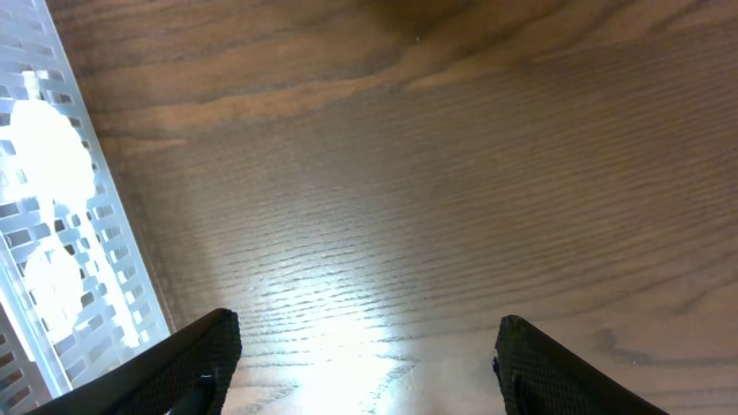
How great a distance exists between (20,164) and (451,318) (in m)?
0.261

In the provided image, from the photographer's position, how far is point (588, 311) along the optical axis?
0.813ft

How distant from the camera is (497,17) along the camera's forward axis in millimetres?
213

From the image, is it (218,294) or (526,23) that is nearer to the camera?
(526,23)

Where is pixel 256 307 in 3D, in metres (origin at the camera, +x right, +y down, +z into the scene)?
(-0.075, 0.069, 0.255)

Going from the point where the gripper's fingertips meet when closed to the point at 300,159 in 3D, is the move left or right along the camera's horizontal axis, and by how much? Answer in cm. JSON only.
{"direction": "left", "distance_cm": 4.0}

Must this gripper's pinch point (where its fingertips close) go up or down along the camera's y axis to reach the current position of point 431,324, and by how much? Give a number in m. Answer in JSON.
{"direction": "down", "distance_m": 0.046}

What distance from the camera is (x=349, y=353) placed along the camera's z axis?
26.0 cm

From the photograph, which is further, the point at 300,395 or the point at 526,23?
the point at 300,395

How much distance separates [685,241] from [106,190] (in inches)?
14.53

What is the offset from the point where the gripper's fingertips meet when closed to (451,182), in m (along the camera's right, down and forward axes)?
(0.054, -0.049, 0.139)

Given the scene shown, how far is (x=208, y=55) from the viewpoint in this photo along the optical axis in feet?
0.730

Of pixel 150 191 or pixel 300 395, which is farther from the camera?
pixel 300 395

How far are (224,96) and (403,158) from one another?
11.5 cm

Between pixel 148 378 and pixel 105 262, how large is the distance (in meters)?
0.204

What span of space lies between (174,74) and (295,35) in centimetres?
7.8

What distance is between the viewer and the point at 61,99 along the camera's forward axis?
0.217 meters

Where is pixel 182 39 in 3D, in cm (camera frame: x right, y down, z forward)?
(-10.9, -9.9, 22.1)

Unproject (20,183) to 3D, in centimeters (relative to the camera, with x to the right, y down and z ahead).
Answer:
(-17.4, -1.1, 18.6)

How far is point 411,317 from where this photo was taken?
0.830 feet

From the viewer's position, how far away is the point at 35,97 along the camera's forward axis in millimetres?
202

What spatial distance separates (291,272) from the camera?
24.9 centimetres

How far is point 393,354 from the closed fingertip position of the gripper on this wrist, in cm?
17.9

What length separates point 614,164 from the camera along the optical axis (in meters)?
0.228

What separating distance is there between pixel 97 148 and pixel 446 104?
21.9 cm
